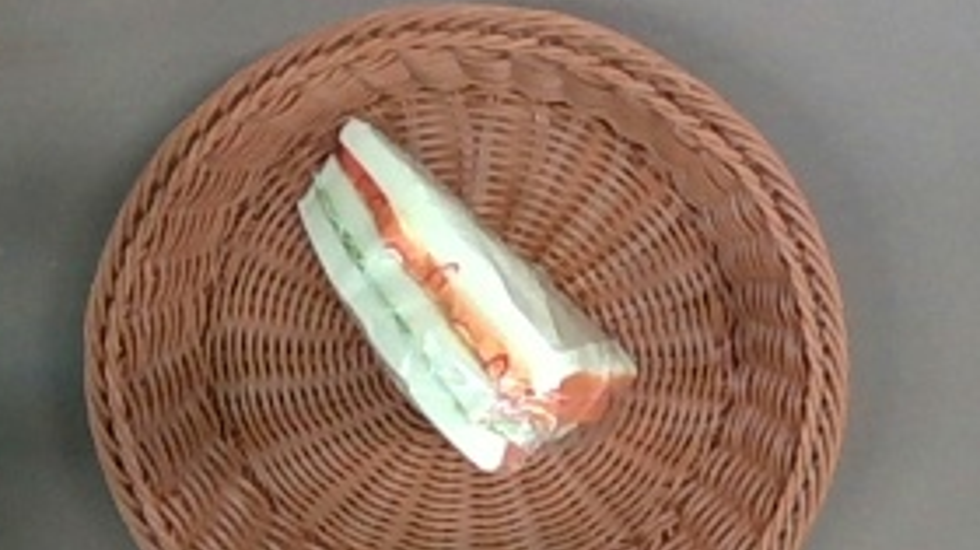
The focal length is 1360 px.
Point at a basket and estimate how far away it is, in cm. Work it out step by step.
Position in the image: (229, 478)
Edges: (85, 364), (845, 364)
Size in the image = 845 - 85 = 760 px
True size ≈ 28.9 cm
Depth = focal length × true size / size in the image = 1360 × 28.9 / 760 = 51.7 cm
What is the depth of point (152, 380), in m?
0.536
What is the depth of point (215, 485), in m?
0.560
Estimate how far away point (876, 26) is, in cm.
54.3
